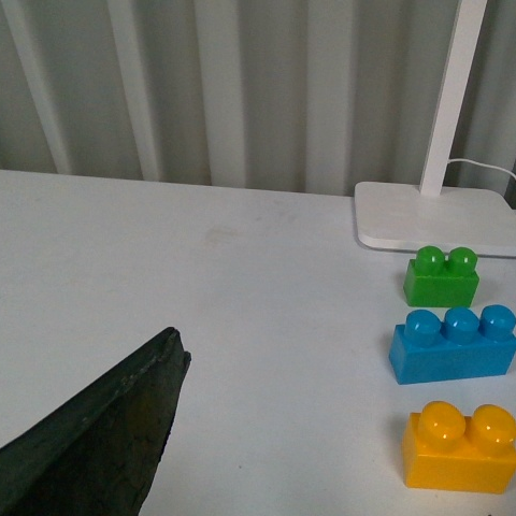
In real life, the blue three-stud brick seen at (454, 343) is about four inches long.
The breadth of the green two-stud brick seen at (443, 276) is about three inches.
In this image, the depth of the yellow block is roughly ten inches.
